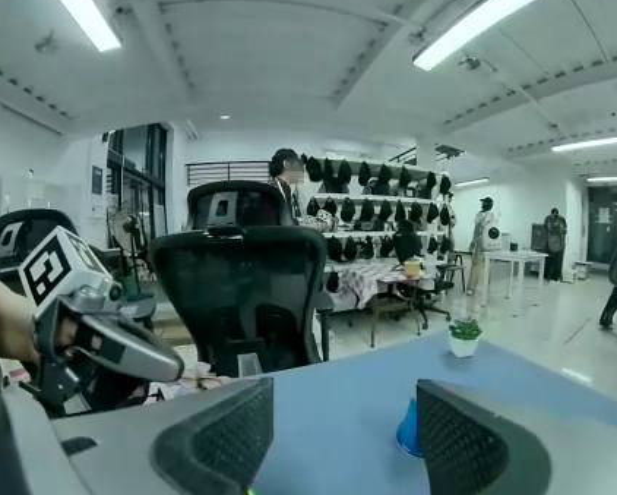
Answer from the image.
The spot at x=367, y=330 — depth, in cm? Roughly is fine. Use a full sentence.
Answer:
The camera depth at the spot at x=367, y=330 is 213 cm.
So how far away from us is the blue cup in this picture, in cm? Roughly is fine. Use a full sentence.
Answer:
The estimated depth of the blue cup from the camera is 21 cm.
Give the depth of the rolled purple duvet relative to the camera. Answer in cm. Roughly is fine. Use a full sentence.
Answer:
No rolled purple duvet in view, so I can't say.
